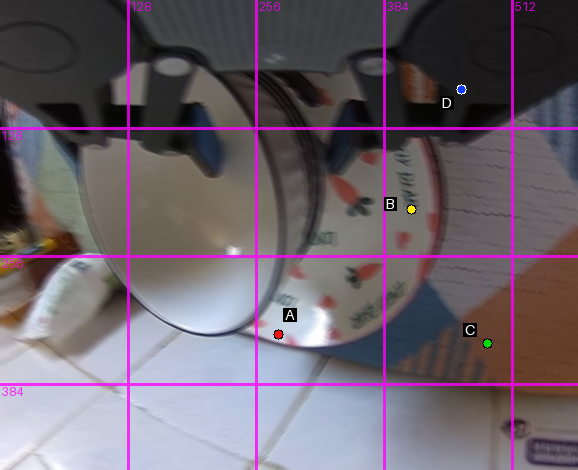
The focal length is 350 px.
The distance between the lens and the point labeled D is 6.5 centimetres.
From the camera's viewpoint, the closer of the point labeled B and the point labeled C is the point labeled B.
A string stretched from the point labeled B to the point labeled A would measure 12.8 centimetres.
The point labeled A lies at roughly 24.3 centimetres from the camera.
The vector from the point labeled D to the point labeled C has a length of 21.3 centimetres.
